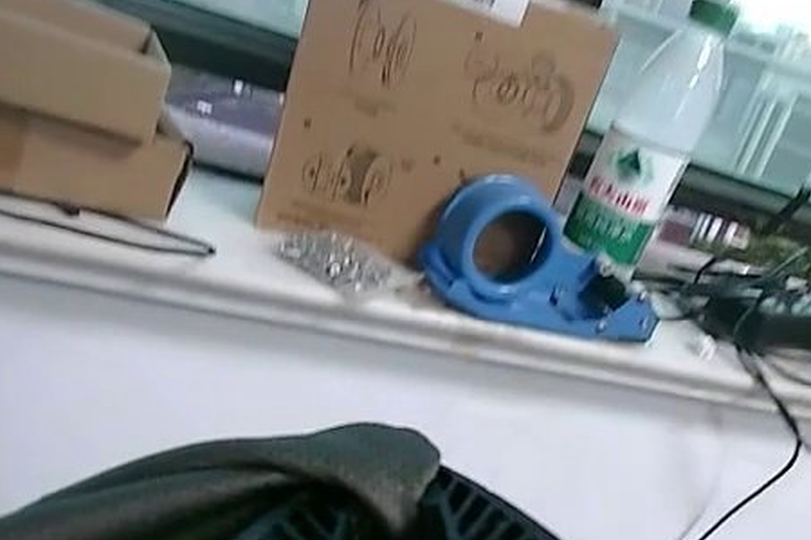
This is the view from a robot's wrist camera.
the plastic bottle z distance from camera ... 58.3 cm
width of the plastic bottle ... 5.9 cm
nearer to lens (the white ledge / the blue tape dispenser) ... the white ledge
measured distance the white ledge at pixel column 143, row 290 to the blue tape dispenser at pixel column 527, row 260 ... 25.8 cm
